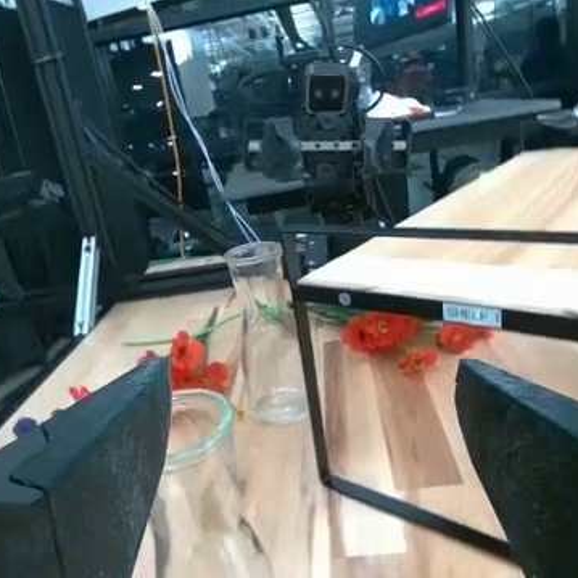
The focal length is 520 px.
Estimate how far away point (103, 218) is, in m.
0.77
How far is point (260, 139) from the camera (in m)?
0.56
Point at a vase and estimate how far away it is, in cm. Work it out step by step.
Position in the image: (271, 366)
Opposite edges: (248, 243), (280, 424)
Size in the image = √((280 − 248)² + (424 − 243)²) = 184 px
Physical size ≈ 15.3 cm
Depth = focal length × physical size ÷ size in the image = 520 × 15.3 ÷ 184 = 43.2 cm
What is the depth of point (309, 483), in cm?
35.7
